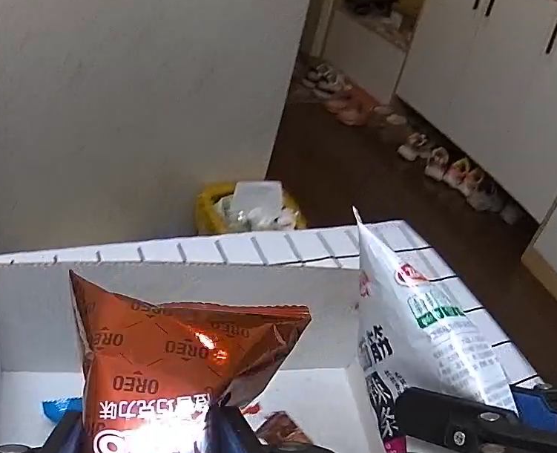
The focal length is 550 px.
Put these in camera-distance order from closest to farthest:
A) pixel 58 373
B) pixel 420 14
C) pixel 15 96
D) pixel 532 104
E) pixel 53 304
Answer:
pixel 53 304, pixel 58 373, pixel 15 96, pixel 532 104, pixel 420 14

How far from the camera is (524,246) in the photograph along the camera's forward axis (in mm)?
2175

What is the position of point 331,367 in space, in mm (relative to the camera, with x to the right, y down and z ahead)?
(45, 111, 437)

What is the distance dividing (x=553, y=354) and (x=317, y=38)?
206.2 cm

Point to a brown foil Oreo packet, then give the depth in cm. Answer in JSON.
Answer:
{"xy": [171, 381], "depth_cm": 13.3}

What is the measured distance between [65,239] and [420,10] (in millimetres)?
2102

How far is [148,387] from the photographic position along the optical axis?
130 mm

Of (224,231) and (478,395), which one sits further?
(224,231)

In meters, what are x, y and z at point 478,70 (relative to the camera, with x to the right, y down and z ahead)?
(0.857, -0.650, 2.160)

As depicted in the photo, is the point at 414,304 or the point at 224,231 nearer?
the point at 414,304

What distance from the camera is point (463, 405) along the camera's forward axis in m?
0.166

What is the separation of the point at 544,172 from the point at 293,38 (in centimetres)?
125.2

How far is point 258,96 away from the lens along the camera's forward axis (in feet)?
4.225

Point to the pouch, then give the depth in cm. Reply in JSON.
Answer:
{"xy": [426, 336], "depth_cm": 18.8}

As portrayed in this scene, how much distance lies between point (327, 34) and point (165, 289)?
2876mm

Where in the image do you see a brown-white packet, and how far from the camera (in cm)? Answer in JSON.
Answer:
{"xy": [284, 429], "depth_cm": 35.1}

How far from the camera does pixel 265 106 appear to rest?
51.90 inches

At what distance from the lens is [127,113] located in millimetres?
1138

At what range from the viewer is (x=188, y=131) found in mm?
1253

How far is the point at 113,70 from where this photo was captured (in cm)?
105.9
